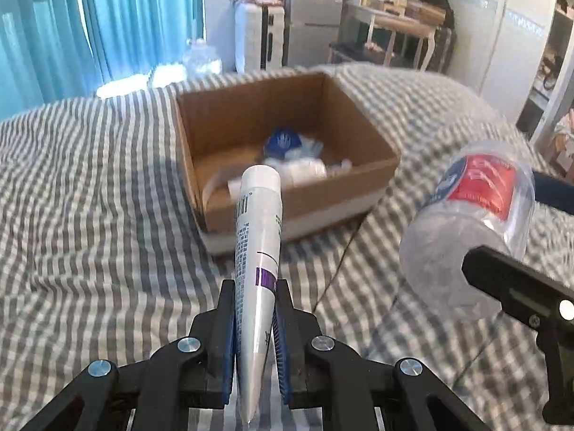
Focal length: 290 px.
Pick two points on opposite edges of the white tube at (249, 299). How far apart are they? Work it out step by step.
True size ~ 1.4 cm
Edges: (235, 299), (274, 300)
Size in pixels = sqrt((274 - 235)**2 + (300 - 299)**2) = 39 px
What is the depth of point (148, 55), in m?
2.009
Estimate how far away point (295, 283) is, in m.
0.310
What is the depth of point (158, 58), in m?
2.060
